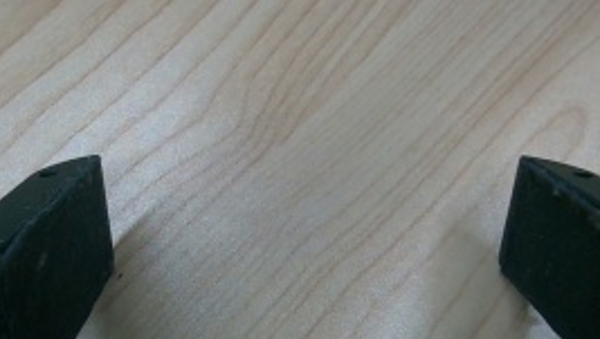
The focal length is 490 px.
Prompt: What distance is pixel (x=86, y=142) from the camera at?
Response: That's 10.9 cm.

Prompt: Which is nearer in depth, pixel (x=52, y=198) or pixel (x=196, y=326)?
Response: Closer: pixel (x=52, y=198)

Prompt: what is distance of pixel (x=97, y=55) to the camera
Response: Around 12.1 cm.

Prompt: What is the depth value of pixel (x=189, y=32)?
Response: Roughly 12.6 cm.

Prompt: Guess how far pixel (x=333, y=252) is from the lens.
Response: Approximately 10.1 cm.

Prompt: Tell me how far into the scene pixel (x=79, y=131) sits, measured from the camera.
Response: I'd say 11.0 cm.

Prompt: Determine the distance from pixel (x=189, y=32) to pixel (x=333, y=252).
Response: It comes to 6.8 cm.

